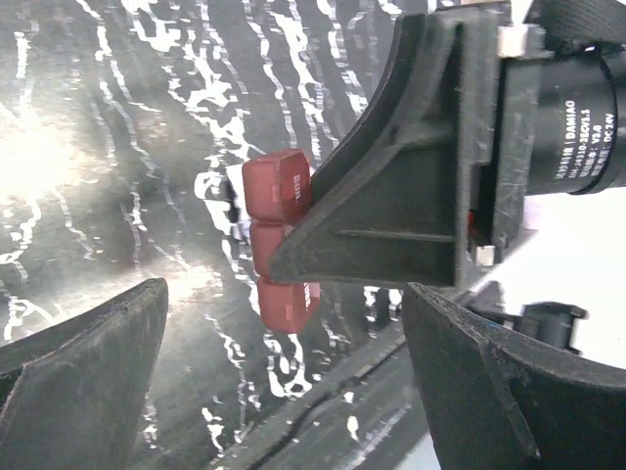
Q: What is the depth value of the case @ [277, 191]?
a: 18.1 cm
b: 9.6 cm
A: a
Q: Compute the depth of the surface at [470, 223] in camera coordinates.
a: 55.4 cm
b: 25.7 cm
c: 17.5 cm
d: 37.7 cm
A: c
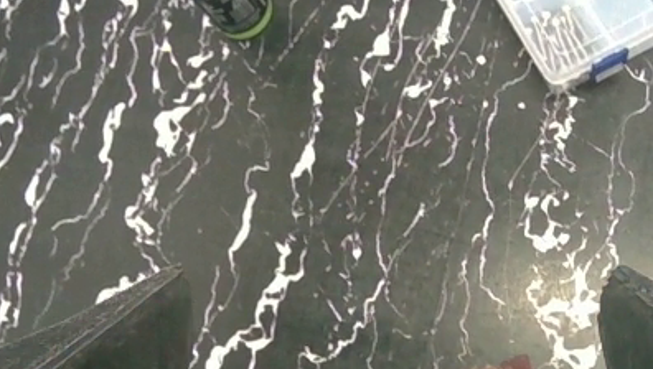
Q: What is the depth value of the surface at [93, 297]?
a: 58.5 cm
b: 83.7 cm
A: a
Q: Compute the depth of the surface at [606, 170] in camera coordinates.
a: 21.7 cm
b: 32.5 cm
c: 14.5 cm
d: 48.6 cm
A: d
